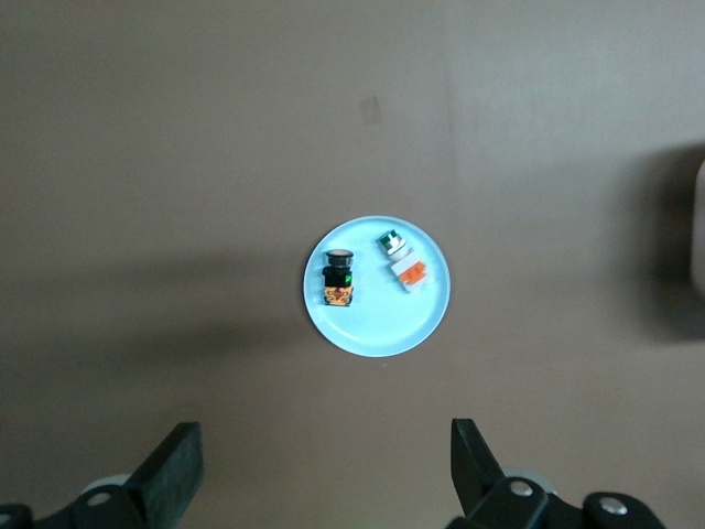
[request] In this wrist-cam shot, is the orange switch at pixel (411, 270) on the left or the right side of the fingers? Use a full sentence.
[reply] In the photo, the orange switch at pixel (411, 270) is found to the right of the gripper.
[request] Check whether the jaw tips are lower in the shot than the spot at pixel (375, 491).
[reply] No.
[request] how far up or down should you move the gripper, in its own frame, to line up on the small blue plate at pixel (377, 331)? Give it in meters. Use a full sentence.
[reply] For the arm to point straight at the small blue plate at pixel (377, 331), its up/down shift in the gripper's own frame is 0.055 m down.
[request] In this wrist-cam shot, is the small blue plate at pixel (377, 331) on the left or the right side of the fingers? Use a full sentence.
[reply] In the photo, the small blue plate at pixel (377, 331) is found to the right of the gripper.
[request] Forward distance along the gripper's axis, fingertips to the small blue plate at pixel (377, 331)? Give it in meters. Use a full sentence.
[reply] The gripper's remaining advance to be level with the small blue plate at pixel (377, 331) is 0.400 m.
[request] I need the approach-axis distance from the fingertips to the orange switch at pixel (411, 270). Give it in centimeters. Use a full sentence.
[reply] The orange switch at pixel (411, 270) lies ahead of the gripper tips, along the gripper axis, by 36.3 cm.
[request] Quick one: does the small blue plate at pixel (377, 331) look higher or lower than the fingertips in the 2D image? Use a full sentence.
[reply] The small blue plate at pixel (377, 331) is higher in the 2D image.
